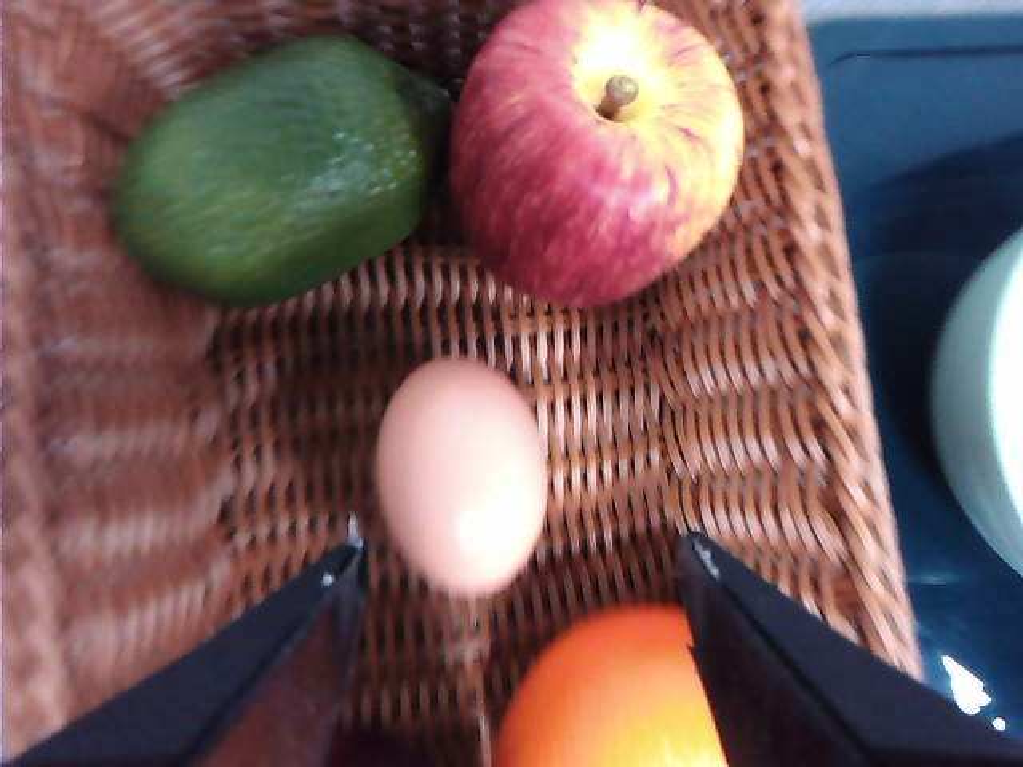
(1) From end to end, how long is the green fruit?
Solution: 85 mm
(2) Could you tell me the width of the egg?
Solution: 43 mm
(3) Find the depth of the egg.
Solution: 176 mm
